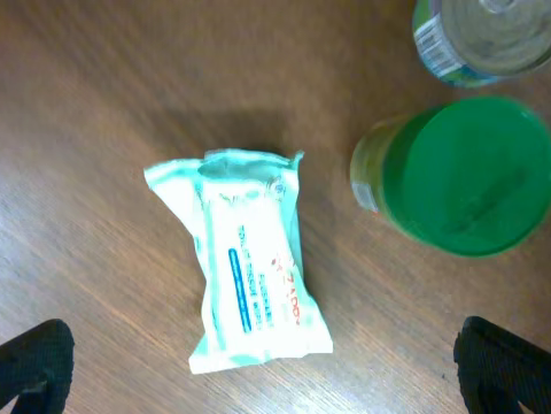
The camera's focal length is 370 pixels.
<question>The gripper must shift which way to line up with the can, left or right? Answer in a sentence.</question>
<answer>For alignment with the can, the direction of travel is right.</answer>
<question>What's the hand-relative offset to the jar lid? Use cm. Answer in a sentence.</question>
<answer>In the end effector's own frame, reaching the jar lid takes a move of 8.1 cm to the right, 1.8 cm up and 7.2 cm forward.</answer>
<question>Is the pouch leftward or rightward of the gripper? Answer in a sentence.</question>
<answer>To bring the tool in line with the pouch, nudge it left.</answer>
<question>How far must the jaws travel forward to reach the level of the pouch? Use cm. Answer in a sentence.</question>
<answer>The axial distance from the jaws to the pouch is 9.8 cm.</answer>
<question>what is distance of the can to the camera
Use cm. Answer in a sentence.</question>
<answer>The range from the camera to the can is 19.5 cm.</answer>
